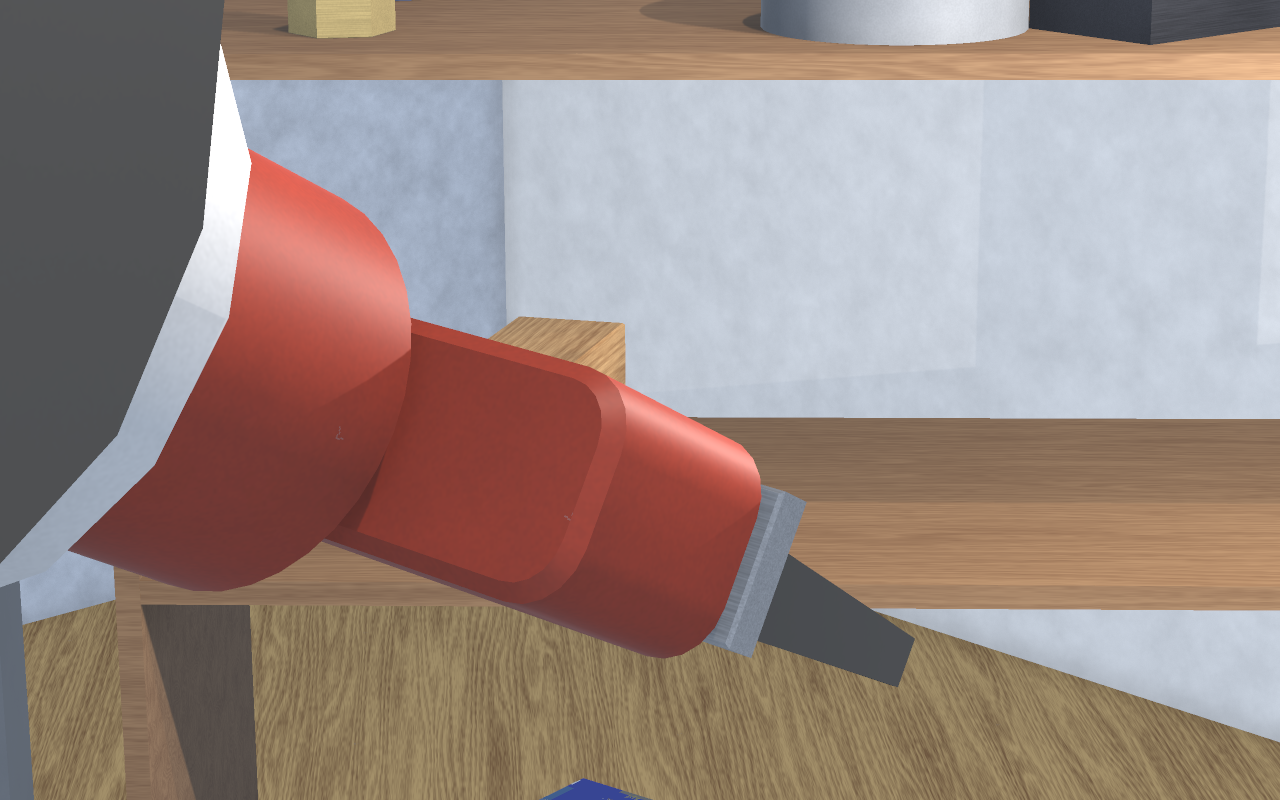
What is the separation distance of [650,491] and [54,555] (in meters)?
0.068

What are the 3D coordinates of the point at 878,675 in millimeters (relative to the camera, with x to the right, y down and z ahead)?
(36, 42, 429)

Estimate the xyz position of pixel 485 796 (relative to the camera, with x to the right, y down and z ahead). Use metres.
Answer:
(-0.174, 0.448, 3.180)

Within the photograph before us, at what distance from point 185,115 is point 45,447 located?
34mm

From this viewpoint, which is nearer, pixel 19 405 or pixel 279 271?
pixel 19 405

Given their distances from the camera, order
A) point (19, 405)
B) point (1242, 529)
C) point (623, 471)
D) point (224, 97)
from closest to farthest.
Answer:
point (19, 405)
point (224, 97)
point (623, 471)
point (1242, 529)

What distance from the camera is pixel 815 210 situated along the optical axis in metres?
3.717

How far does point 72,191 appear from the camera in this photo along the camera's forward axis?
252 millimetres

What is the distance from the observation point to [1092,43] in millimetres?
1128

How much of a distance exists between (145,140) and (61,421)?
2.7 cm

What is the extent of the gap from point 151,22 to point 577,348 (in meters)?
1.036

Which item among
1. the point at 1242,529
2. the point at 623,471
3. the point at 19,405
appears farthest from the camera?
the point at 1242,529

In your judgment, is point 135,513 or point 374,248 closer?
point 135,513

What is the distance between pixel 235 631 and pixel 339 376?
110.4cm

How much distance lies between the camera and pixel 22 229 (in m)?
0.247

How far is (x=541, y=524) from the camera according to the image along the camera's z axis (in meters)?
0.313

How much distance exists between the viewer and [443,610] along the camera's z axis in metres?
3.784

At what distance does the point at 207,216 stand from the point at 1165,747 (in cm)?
312.7

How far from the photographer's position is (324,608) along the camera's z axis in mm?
3794

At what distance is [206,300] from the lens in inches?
11.11

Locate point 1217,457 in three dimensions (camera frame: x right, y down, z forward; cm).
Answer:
(27.4, 2.7, 133.7)

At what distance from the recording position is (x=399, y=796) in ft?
10.435

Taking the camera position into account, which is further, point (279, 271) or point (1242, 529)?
point (1242, 529)
